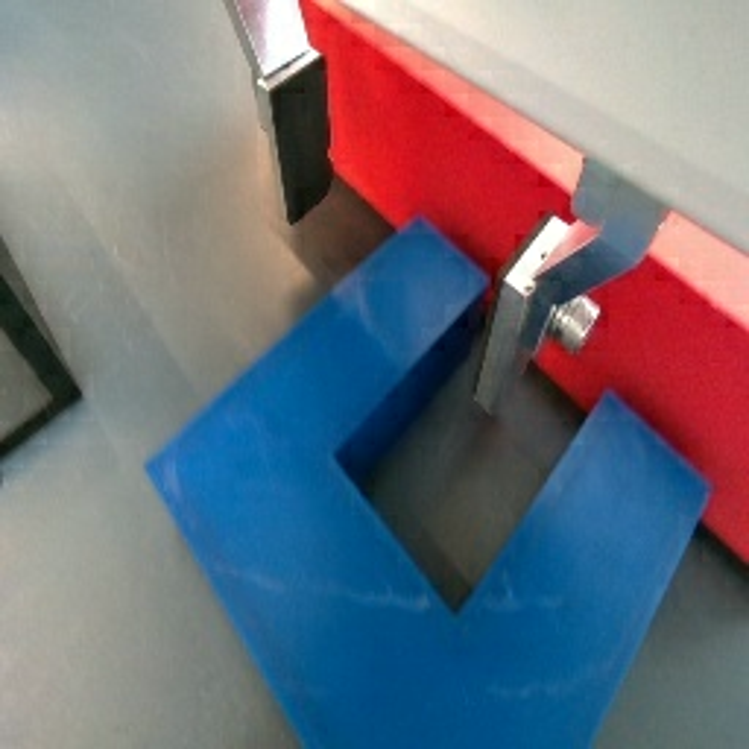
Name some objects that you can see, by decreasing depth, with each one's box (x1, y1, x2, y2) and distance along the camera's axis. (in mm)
1. red block: [301, 0, 749, 562], 156 mm
2. black frame: [0, 275, 82, 456], 124 mm
3. blue U-shaped block: [149, 222, 708, 749], 94 mm

